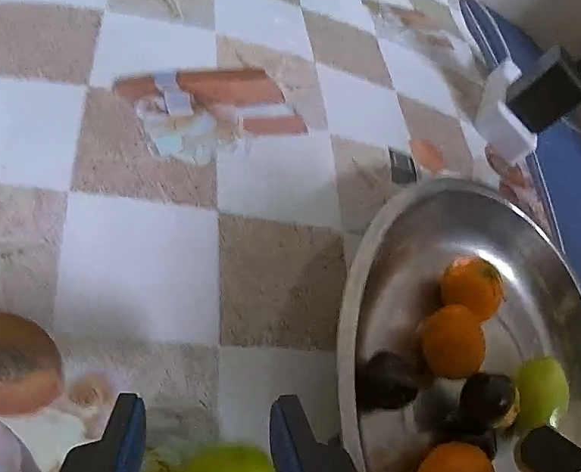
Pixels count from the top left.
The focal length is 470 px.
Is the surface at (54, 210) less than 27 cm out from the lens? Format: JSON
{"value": true}
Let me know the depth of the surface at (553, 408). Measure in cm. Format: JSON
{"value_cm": 21.8}
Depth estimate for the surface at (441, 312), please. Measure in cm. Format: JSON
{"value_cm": 21.9}
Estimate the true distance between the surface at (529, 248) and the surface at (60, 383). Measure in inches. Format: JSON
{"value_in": 11.2}
